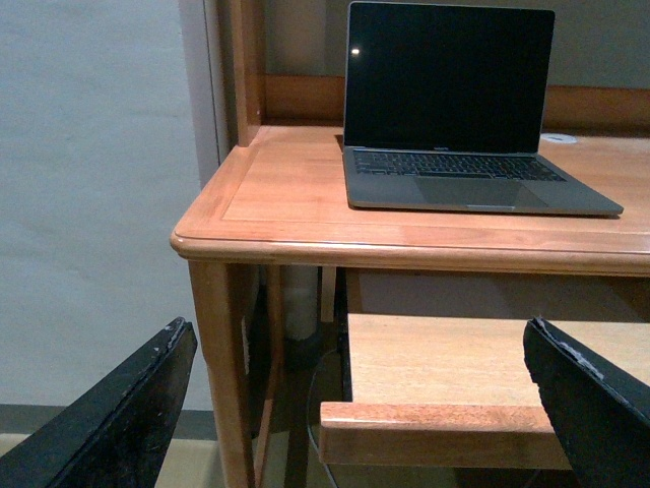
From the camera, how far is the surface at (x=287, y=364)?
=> That's 1.124 metres.
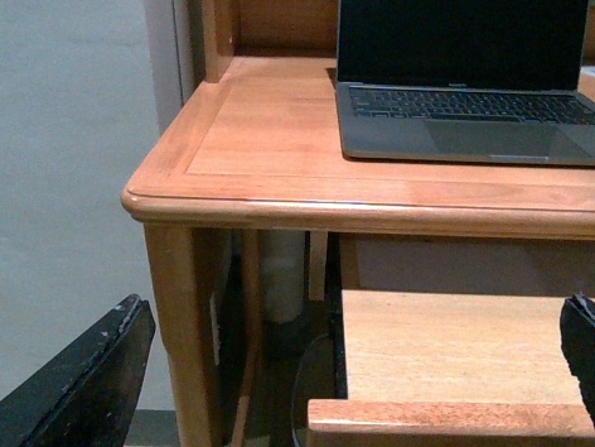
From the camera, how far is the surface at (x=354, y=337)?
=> That's 0.364 metres.
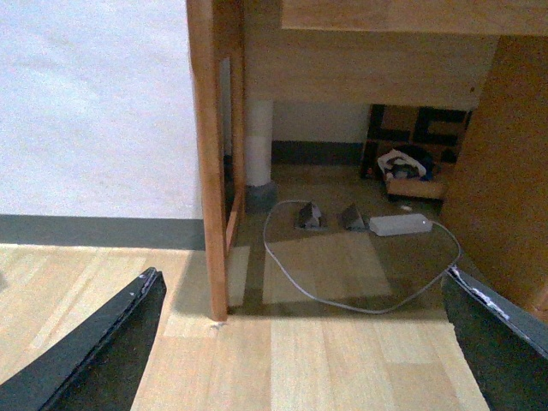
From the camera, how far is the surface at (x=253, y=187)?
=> That's 1.121 metres.
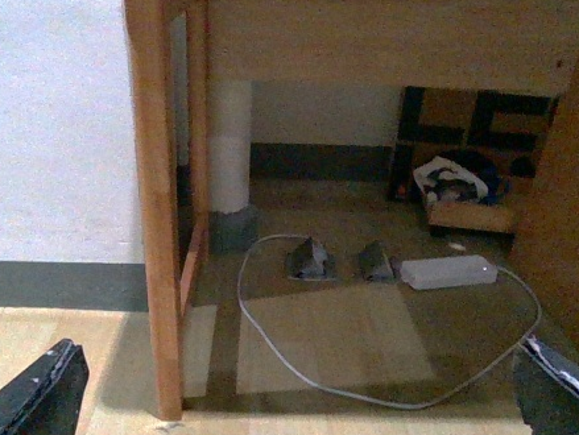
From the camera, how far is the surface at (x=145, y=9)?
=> That's 0.480 metres.
